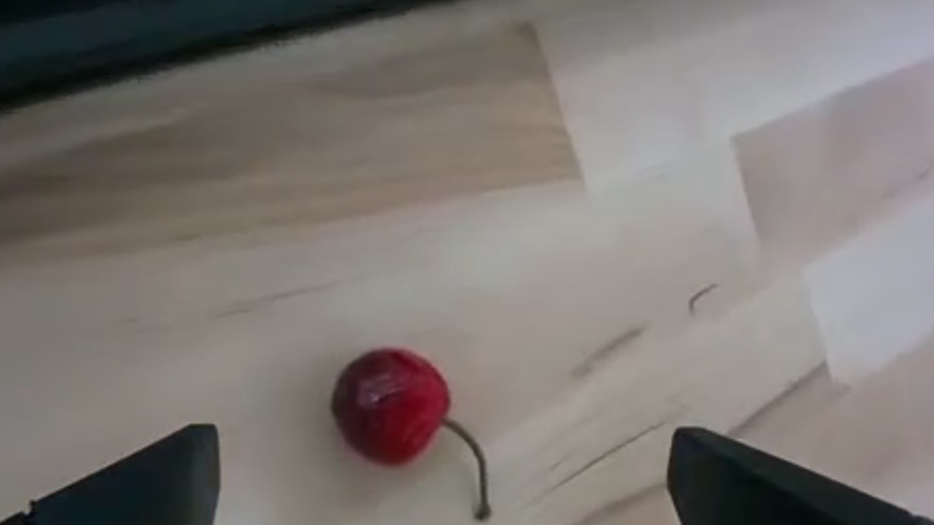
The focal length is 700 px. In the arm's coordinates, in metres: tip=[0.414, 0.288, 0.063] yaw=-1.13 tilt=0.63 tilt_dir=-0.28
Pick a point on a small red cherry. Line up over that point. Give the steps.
Small red cherry: at (390, 405)
Going straight down, the gripper lands at: (373, 446)
Gap right in the picture ≈ 0.002 m
Gap up in the picture ≈ 0.008 m
Picture right, in the arm's axes = (cos(yaw), sin(yaw)) = (cos(-1.13), sin(-1.13)) = (0.427, -0.904)
Picture up, in the arm's axes = (-sin(yaw), cos(yaw)) = (0.904, 0.427)
Move = gap right × picture right + gap up × picture up = 0.002 × (0.427, -0.904) + 0.008 × (0.904, 0.427) = (0.008, 0.002) m
Goal = tip + move = (0.414, 0.288) + (0.008, 0.002) = (0.422, 0.290) m
Distance to move = √(0.008² + 0.002²) = 0.008 m
Lined up before the move (within 0.02 m)? 0.008 < 0.02, so yes
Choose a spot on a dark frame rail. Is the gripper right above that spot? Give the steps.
Dark frame rail: at (121, 48)
Going straight down, the gripper lands at: (373, 446)
Gap right in the picture ≈ -0.049 m
Gap up in the picture ≈ 0.070 m
Picture right, in the arm's axes = (cos(yaw), sin(yaw)) = (cos(-1.13), sin(-1.13)) = (0.427, -0.904)
Picture up, in the arm's axes = (-sin(yaw), cos(yaw)) = (0.904, 0.427)
Move = gap right × picture right + gap up × picture up = -0.049 × (0.427, -0.904) + 0.070 × (0.904, 0.427) = (0.042, 0.074) m
Goal = tip + move = (0.414, 0.288) + (0.042, 0.074) = (0.456, 0.362) m
Distance to move = √(0.042² + 0.074²) = 0.085 m
Lined up (within 0.02 m)? 0.085 ≥ 0.02, so no
